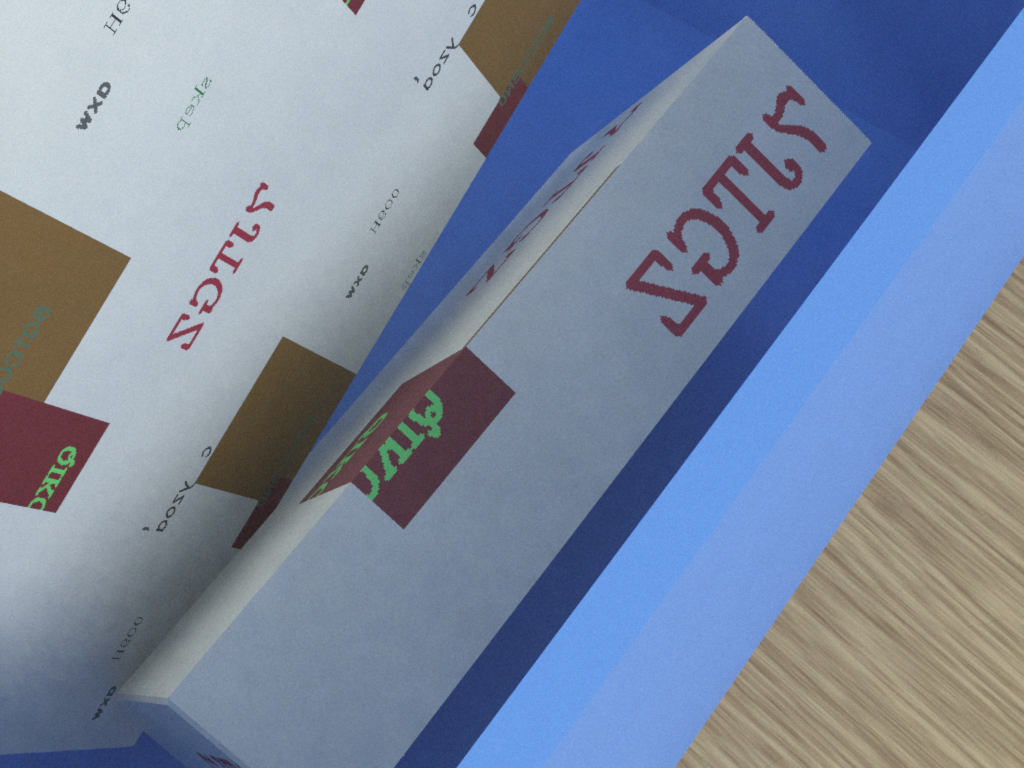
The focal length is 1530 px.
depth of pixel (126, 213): 22.7 cm.
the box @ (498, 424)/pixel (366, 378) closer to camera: The box @ (498, 424).
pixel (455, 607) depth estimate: 26.1 cm.
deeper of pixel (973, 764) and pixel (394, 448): Pixel (973, 764).
